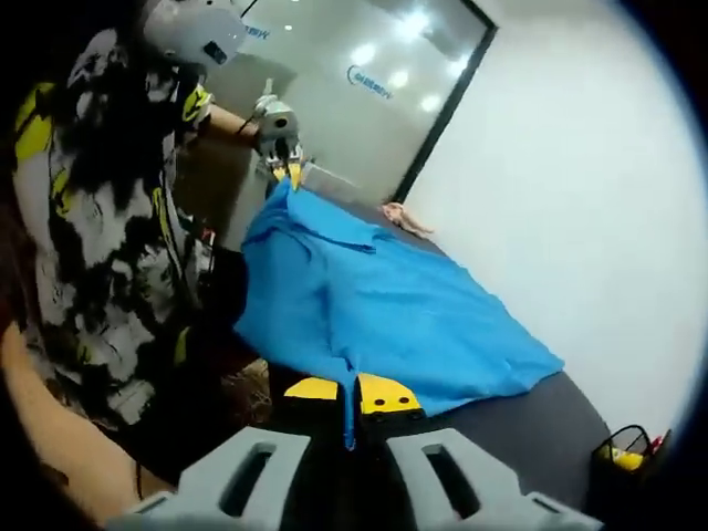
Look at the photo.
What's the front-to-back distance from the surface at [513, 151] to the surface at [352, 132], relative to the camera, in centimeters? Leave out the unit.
31.1
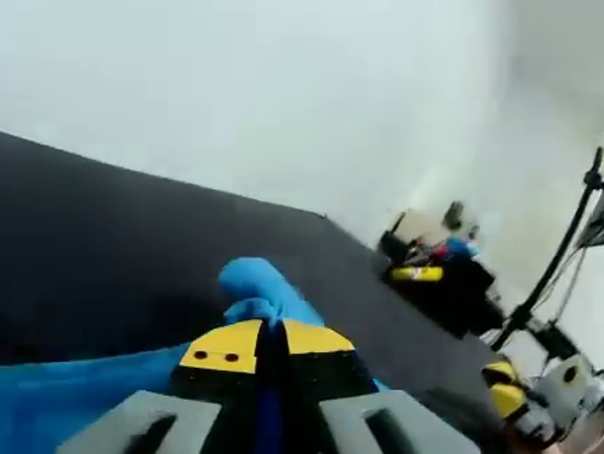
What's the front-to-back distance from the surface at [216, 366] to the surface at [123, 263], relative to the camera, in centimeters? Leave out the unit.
14.5
